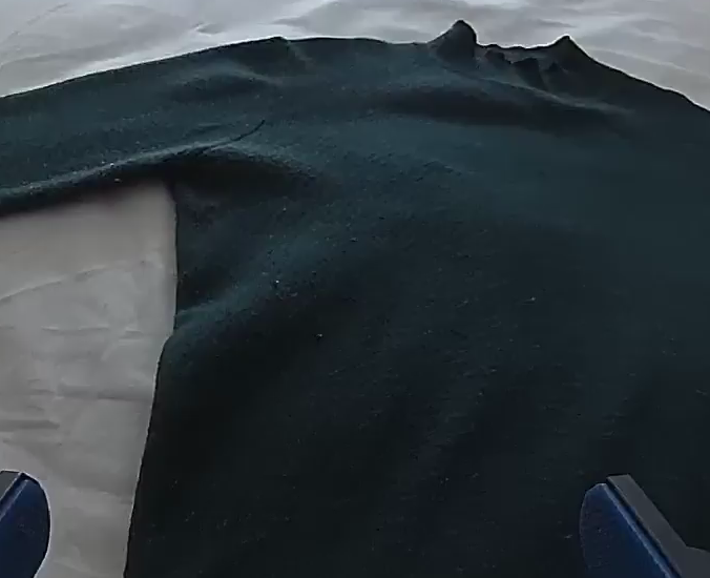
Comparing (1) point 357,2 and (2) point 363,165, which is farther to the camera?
(1) point 357,2

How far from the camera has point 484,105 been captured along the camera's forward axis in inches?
17.56

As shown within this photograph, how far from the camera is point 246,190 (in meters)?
0.352

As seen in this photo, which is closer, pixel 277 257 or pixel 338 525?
pixel 338 525

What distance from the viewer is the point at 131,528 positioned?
220mm

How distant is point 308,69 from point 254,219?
6.92 inches

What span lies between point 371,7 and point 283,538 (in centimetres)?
49.2

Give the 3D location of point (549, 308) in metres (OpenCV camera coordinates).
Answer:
(0.098, 0.010, 0.315)

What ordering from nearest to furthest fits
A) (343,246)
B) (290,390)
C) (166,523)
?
1. (166,523)
2. (290,390)
3. (343,246)

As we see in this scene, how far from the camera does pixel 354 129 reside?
411mm

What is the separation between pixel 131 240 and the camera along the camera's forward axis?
12.62 inches

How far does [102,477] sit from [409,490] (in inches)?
4.77

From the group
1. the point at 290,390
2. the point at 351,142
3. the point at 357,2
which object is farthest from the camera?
the point at 357,2

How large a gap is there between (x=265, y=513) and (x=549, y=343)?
155 millimetres

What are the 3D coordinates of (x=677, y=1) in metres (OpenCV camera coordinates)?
(0.468, -0.409, 0.781)

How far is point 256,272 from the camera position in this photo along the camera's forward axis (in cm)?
31.1

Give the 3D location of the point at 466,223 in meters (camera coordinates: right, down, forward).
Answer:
(0.061, -0.036, 0.350)

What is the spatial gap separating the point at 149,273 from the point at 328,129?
16.2 centimetres

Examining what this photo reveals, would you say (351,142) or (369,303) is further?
(351,142)

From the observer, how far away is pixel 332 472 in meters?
0.245

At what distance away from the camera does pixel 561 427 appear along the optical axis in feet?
0.878

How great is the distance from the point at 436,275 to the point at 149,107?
0.744ft

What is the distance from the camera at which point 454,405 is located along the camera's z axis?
27.2cm
